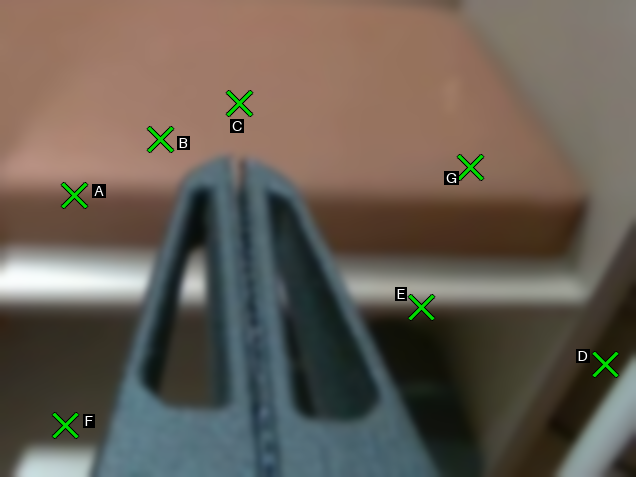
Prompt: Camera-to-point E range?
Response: About 81.2 cm.

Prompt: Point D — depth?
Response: About 107.1 cm.

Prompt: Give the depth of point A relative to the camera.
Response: About 70.8 cm.

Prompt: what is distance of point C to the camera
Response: About 84.5 cm.

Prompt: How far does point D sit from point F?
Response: About 71.8 cm.

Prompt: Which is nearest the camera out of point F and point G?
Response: Point G.

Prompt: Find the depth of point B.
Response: About 77.0 cm.

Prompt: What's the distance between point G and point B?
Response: About 32.1 cm.

